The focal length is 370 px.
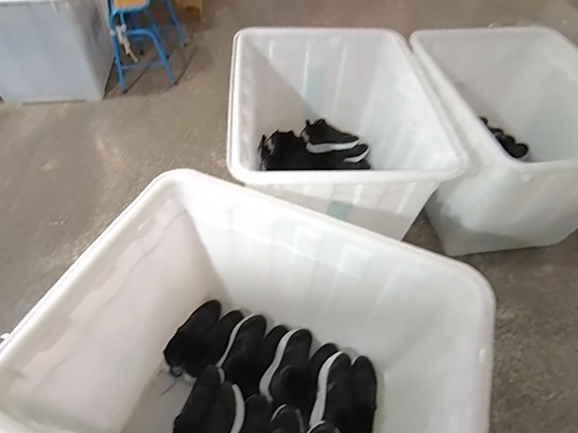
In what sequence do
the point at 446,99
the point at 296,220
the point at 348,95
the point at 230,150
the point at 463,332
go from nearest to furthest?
the point at 463,332, the point at 296,220, the point at 230,150, the point at 446,99, the point at 348,95

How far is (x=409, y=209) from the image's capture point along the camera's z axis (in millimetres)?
1347

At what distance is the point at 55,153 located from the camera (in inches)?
80.13

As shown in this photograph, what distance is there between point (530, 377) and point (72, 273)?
1.605 m

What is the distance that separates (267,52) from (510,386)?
5.756 ft

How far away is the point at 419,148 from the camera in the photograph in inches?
58.46

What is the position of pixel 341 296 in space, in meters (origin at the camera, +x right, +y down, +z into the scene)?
(0.167, 0.253, 1.177)

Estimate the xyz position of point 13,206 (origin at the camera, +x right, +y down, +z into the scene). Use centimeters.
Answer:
(-134.2, -5.1, 178.8)

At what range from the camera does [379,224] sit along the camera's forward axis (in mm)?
1414

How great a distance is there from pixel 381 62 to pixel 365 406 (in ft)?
4.913

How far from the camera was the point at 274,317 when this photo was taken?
146.6 cm

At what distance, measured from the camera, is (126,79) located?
2.559 metres

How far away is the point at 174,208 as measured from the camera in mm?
1122

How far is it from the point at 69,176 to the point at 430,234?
185.3cm

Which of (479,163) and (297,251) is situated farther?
(479,163)

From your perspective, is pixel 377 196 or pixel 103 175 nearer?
pixel 377 196

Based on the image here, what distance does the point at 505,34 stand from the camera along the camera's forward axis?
6.409ft

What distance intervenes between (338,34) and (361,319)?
1.314 metres

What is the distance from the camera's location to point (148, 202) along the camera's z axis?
1061 mm

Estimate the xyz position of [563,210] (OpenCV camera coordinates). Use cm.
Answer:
(110.1, -2.3, 150.6)

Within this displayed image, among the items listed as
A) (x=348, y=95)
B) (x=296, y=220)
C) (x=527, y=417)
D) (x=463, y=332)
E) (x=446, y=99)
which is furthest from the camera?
(x=348, y=95)

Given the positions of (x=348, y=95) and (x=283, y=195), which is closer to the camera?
(x=283, y=195)

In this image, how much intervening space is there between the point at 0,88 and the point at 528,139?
10.042 ft
